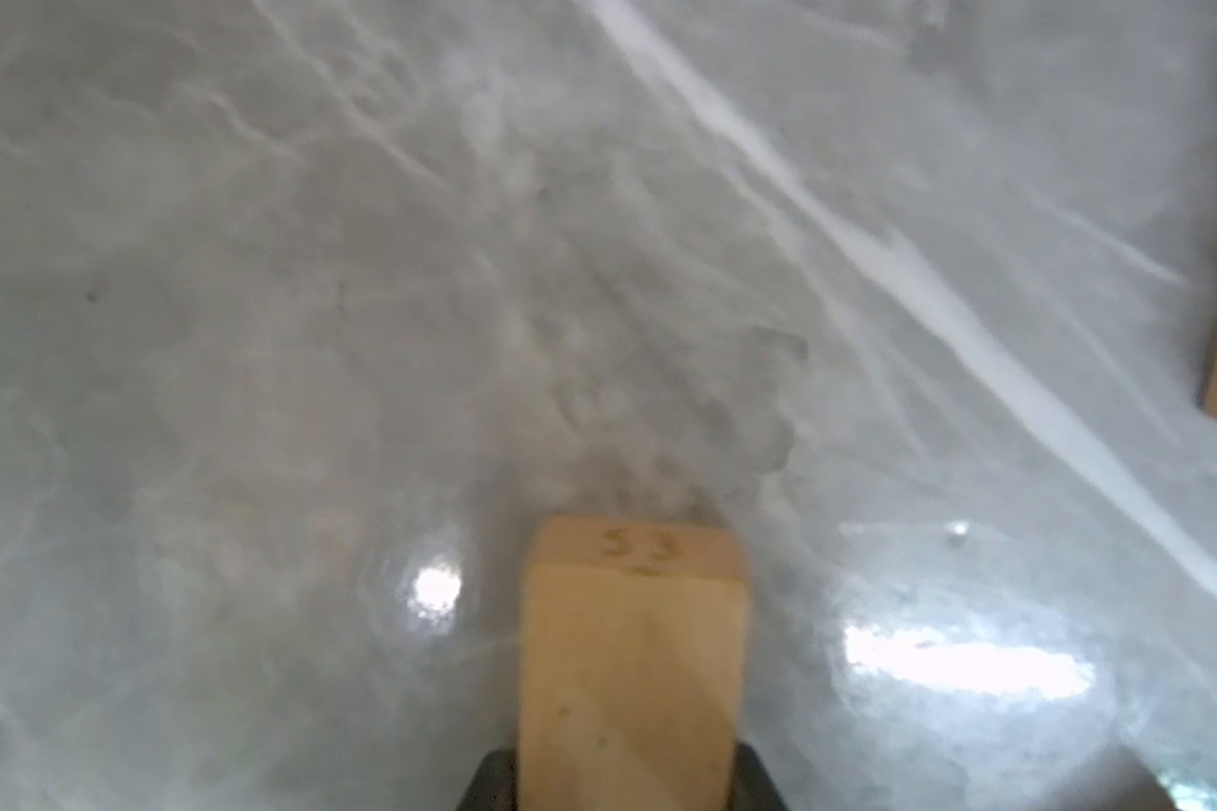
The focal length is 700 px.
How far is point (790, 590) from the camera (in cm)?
9.1
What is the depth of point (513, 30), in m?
0.079
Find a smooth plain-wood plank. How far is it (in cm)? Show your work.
Location: (635, 595)
Opposite edges: (519, 771), (730, 776)
Size in pixels = sqrt((730 - 519)^2 + (776 - 771)^2) = 211 px
Actual size ≈ 2.5 cm
Distance from the camera = focal length * actual size / size in pixels = 700 * 2.5 / 211 = 8.3 cm
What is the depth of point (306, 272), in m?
0.086
